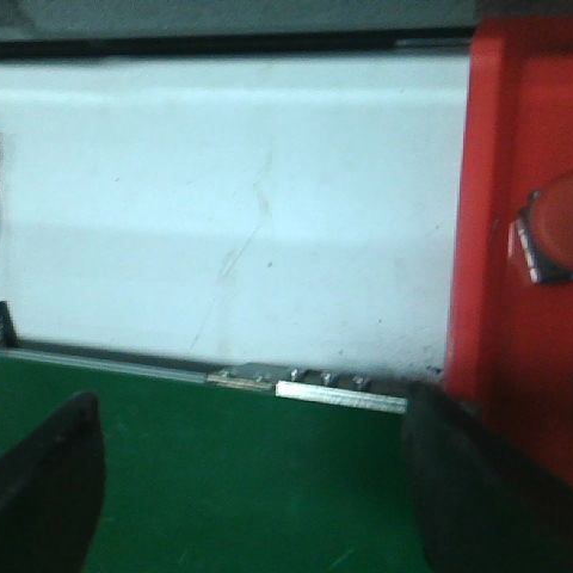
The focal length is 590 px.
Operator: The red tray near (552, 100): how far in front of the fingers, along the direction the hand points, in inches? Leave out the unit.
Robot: 8
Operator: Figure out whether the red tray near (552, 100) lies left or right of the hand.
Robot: right
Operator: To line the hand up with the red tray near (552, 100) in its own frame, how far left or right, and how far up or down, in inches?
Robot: right: 6 and up: 2
